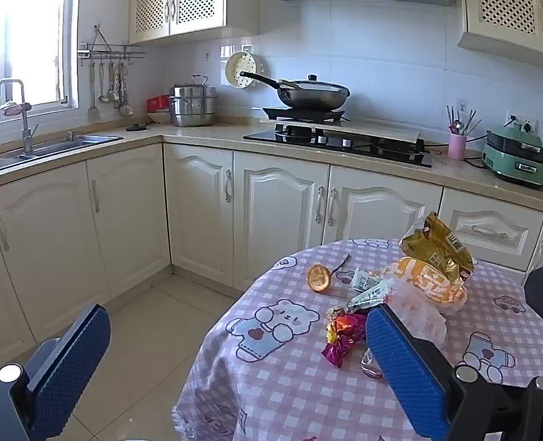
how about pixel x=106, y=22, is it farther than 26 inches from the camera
Yes.
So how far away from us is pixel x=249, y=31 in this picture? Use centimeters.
Approx. 151.5 centimeters.
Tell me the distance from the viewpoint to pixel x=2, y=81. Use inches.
Approx. 34.9 inches.
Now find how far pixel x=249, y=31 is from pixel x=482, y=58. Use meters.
Approx. 1.210 meters.
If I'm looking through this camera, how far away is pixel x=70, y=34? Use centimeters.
Approx. 132.0 centimeters.
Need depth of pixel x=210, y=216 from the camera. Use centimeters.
Approx. 143.1 centimeters.
